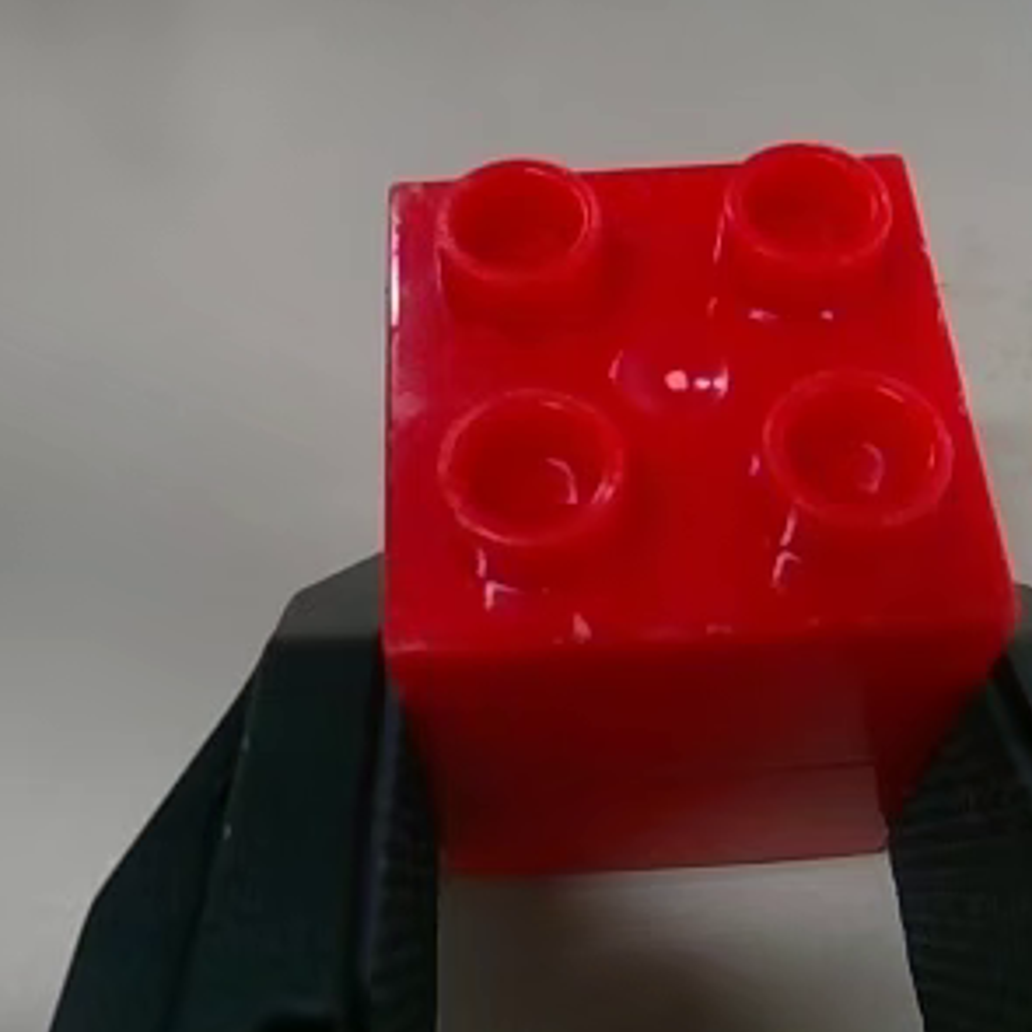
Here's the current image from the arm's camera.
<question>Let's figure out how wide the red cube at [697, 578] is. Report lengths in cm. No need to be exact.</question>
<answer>3 cm</answer>
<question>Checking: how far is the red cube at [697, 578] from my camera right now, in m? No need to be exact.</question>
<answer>0.07 m</answer>
